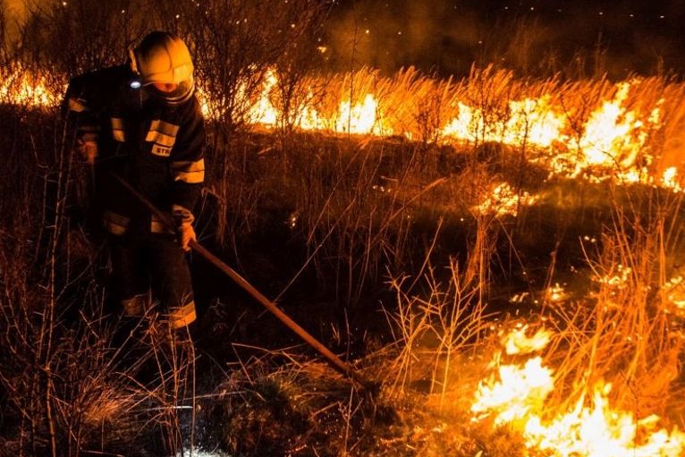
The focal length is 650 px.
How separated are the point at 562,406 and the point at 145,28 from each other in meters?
4.72

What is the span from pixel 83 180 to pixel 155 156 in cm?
103

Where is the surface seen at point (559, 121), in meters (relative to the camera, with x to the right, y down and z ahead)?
(2.73, -1.35, 8.02)

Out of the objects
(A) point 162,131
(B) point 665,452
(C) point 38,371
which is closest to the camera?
(C) point 38,371

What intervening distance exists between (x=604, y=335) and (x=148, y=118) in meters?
2.80

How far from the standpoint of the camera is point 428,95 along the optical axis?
271 inches

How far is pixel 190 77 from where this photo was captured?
3.86 m

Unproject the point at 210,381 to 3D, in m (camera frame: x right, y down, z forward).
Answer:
(-0.76, 0.89, 3.92)

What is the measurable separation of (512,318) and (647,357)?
111 centimetres

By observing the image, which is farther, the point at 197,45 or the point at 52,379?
the point at 197,45

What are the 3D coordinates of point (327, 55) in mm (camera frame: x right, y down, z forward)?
(-148, -1813, 6838)

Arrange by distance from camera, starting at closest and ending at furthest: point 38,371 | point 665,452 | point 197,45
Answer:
point 38,371 → point 665,452 → point 197,45

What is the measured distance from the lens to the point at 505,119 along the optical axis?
6014 millimetres

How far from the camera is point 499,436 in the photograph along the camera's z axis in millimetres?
3412

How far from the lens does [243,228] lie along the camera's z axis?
6098 mm

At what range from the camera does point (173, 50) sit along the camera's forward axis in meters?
3.68

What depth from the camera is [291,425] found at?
3508 mm

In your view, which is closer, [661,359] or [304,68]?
[661,359]

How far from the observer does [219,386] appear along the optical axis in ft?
12.3

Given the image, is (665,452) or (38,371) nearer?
(38,371)

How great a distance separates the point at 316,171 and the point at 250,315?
2.02m

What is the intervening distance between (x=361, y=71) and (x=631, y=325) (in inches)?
210

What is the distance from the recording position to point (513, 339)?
4.05 metres
